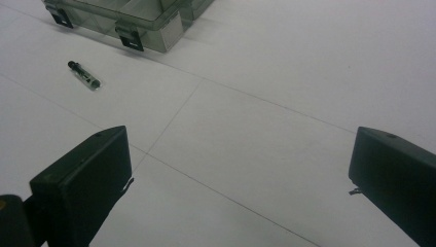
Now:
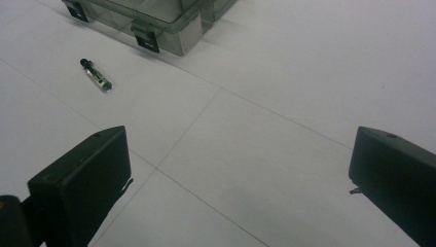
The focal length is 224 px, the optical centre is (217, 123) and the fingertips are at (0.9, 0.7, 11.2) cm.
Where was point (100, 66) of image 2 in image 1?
[87, 66]
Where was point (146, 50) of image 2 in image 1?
[131, 50]
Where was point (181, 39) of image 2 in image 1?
[163, 37]
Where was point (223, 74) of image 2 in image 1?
[205, 66]
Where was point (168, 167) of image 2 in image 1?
[157, 151]
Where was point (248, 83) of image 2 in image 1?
[228, 73]
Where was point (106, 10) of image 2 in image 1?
[90, 15]
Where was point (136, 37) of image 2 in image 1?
[120, 38]
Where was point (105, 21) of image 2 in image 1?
[90, 26]
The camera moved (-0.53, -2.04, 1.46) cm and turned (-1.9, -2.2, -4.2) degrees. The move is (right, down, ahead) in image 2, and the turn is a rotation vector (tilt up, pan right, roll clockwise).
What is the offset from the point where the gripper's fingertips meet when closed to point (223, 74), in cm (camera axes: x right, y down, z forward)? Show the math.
In image 1: (205, 66)
Lens distortion: small
With the camera's turn undone = (205, 66) rotated by (1.9, 2.2, 4.2) degrees = (218, 58)
Parallax in y = 58 − 74 = -16 px
Pixels from centre = 58 − 123 = -65 px
Depth = (focal length × move down − pixels from centre × move ahead) ÷ parallax = (224 × (-2.04) − (-65) × 1.46) ÷ (-16) = (-456.96 − (-94.9)) ÷ (-16) = -362.06 ÷ (-16) = 22.6 cm
Right of the camera = (x − centre x) × depth ÷ focal length = (223 − 217) × 22.6 ÷ 224 = 0.6 cm
Down from the camera = (y − centre y) × depth ÷ focal length = (74 − 123) × 22.6 ÷ 224 = -4.9 cm
Offset = (right, down, depth) − fingertips = (0.6, -4.9, 22.6) − (0.9, 0.7, 11.2) = (-0.3, -5.6, 11.4) cm
Would closing now pinch that exact spot? no
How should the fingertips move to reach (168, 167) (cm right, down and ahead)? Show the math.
In image 1: (157, 151)
Lens distortion: small
With the camera's turn undone = (157, 151) rotated by (1.9, 2.2, 4.2) degrees = (165, 139)
Parallax in y = 139 − 167 = -28 px
Pixels from centre = 139 − 123 = 16 px
Depth = (focal length × move down − pixels from centre × move ahead) ÷ parallax = (224 × (-2.04) − 16 × 1.46) ÷ (-28) = (-456.96 − 23.36) ÷ (-28) = -480.32 ÷ (-28) = 17.2 cm
Right of the camera = (x − centre x) × depth ÷ focal length = (168 − 217) × 17.2 ÷ 224 = -3.8 cm
Down from the camera = (y − centre y) × depth ÷ focal length = (167 − 123) × 17.2 ÷ 224 = 3.4 cm
Offset = (right, down, depth) − fingertips = (-3.8, 3.4, 17.2) − (0.9, 0.7, 11.2) = (-4.7, 2.7, 6.0) cm
Would closing now pinch that exact spot? no
